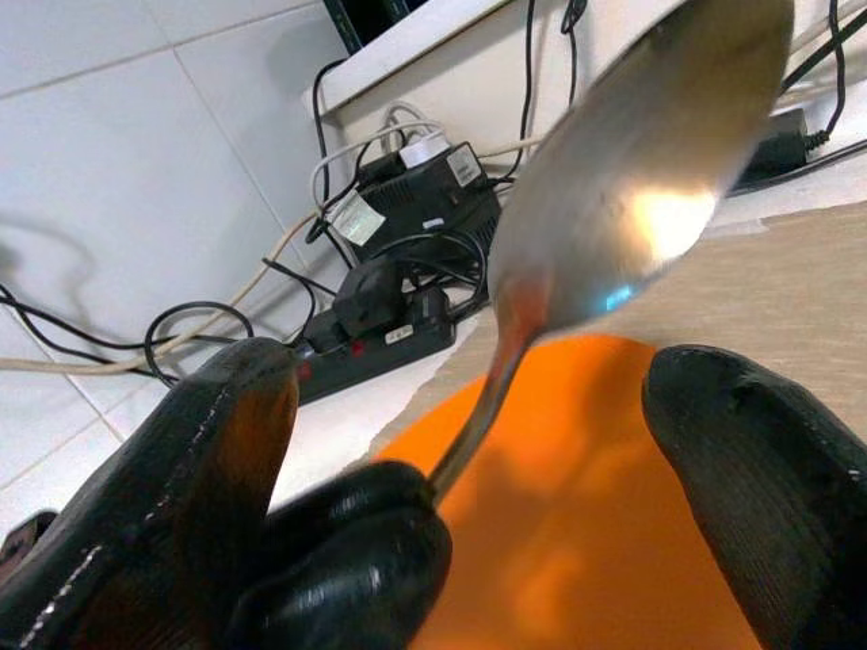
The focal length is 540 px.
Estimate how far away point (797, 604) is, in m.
0.064
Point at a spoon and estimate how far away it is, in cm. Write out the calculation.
Pixel: (630, 156)
Endpoints: (527, 170), (648, 284)
Apparent span = √((648 − 527)² + (284 − 170)²) = 166 px
Actual span ≈ 3.0 cm
Depth = focal length × actual span / apparent span = 540 × 3.0 / 166 = 9.8 cm
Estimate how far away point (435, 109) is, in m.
0.611
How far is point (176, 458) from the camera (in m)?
0.061
